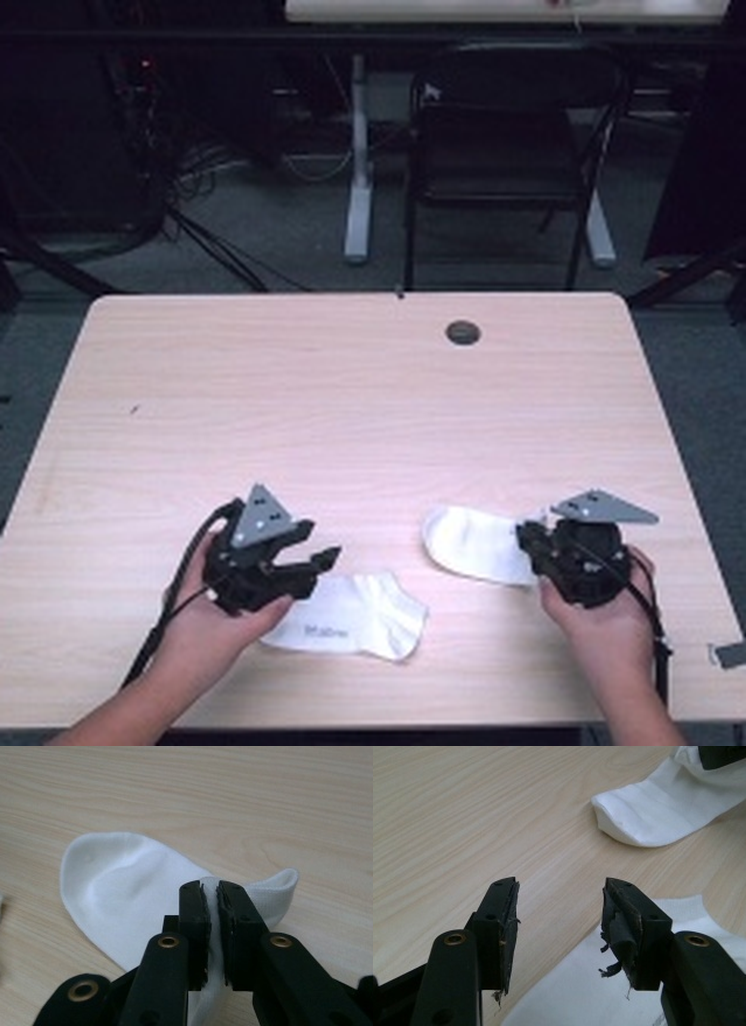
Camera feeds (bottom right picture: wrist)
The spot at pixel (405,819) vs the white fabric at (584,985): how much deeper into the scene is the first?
around 0.06 meters
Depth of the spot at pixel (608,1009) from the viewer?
around 0.15 meters
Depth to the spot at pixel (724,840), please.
around 0.24 meters
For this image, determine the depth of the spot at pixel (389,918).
around 0.16 meters
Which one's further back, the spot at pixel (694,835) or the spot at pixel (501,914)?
the spot at pixel (694,835)
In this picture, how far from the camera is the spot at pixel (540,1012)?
around 0.14 meters
